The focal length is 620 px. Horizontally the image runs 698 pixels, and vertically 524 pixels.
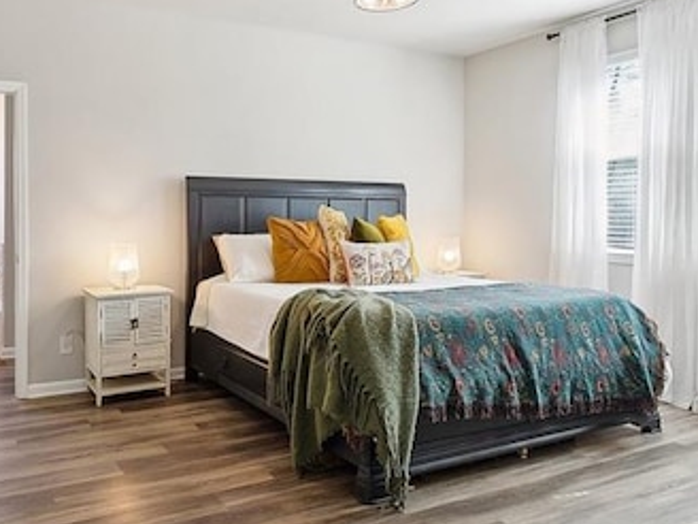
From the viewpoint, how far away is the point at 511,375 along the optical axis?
306 cm

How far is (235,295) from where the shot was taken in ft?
12.6

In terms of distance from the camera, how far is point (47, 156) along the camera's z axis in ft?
12.8

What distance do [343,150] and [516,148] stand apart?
152 cm

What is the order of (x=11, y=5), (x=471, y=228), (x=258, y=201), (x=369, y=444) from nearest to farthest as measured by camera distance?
(x=369, y=444) → (x=11, y=5) → (x=258, y=201) → (x=471, y=228)

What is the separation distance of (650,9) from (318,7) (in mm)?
2256

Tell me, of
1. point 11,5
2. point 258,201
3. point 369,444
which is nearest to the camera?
point 369,444

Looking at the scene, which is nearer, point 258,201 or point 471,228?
point 258,201

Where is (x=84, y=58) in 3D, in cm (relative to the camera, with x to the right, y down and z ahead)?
(-186, -142, 402)

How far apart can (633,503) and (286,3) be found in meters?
3.55

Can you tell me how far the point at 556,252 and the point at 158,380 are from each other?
10.6 ft

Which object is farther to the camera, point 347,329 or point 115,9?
point 115,9

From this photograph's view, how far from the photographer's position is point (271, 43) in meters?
4.82

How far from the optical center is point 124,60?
4.17m

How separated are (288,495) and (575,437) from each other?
5.65ft

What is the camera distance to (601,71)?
15.9 ft

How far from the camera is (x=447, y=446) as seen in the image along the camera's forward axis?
9.72ft

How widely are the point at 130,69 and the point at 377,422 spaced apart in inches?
122

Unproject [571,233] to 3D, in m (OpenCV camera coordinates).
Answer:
(1.67, -0.24, 5.06)

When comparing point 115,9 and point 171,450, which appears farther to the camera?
point 115,9

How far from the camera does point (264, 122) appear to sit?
4.83m

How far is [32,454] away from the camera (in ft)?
9.68

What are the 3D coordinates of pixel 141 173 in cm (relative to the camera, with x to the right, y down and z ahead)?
(-152, -64, 428)
